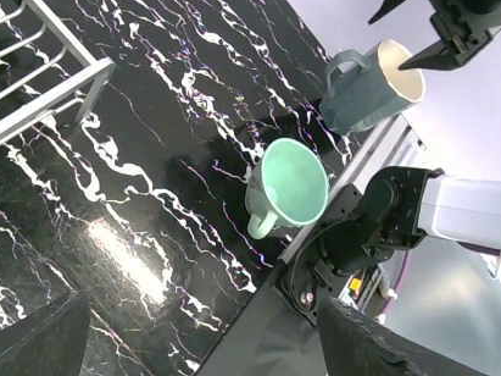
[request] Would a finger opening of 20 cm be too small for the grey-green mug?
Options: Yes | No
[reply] No
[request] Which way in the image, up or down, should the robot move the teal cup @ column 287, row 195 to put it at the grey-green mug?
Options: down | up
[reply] up
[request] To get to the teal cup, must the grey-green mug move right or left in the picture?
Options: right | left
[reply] left
